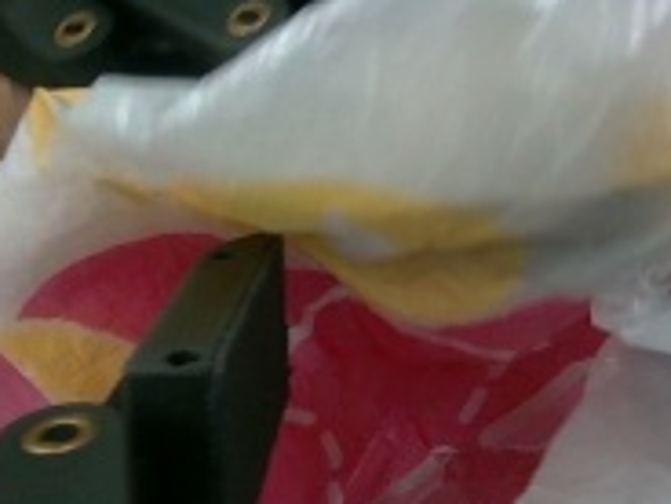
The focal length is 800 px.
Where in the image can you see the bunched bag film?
(435,111)

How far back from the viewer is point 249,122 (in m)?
0.081

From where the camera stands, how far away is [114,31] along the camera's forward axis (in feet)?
0.430

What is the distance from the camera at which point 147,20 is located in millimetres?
119

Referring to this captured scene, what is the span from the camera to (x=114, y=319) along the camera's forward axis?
0.130 m

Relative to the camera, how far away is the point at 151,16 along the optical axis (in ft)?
0.383
